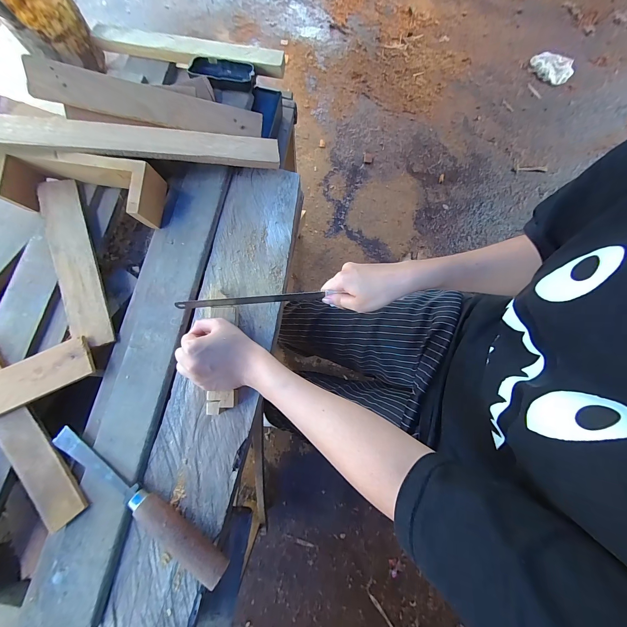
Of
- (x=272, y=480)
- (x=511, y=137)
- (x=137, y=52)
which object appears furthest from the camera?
(x=511, y=137)

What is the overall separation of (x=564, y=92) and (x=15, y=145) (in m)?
2.301

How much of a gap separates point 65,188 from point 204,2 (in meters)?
1.881

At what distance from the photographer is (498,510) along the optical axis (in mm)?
181

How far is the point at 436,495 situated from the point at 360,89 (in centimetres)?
174.7

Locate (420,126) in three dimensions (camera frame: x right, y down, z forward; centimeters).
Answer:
(53.0, -92.5, 137.8)

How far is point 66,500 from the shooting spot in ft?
1.104

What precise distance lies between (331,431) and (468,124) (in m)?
1.736

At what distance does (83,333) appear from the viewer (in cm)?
38.7

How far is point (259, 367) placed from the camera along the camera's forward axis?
1.082 ft

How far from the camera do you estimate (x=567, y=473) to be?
6.79 inches

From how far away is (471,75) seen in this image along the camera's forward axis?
4.903ft

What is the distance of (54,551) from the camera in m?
0.332

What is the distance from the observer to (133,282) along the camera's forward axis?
0.451 m

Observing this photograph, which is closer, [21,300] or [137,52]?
[21,300]

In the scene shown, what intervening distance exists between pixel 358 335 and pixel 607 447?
0.353 meters

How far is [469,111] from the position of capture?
143.2 centimetres

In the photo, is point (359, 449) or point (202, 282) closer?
point (359, 449)

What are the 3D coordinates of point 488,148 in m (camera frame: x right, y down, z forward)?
(0.853, -0.807, 1.364)

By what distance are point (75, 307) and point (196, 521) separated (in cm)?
33.2

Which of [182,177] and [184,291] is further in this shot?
[182,177]

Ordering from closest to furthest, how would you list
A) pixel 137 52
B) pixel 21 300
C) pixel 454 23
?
pixel 21 300
pixel 137 52
pixel 454 23

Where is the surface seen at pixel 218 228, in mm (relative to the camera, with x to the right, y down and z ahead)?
(-151, -135, 444)
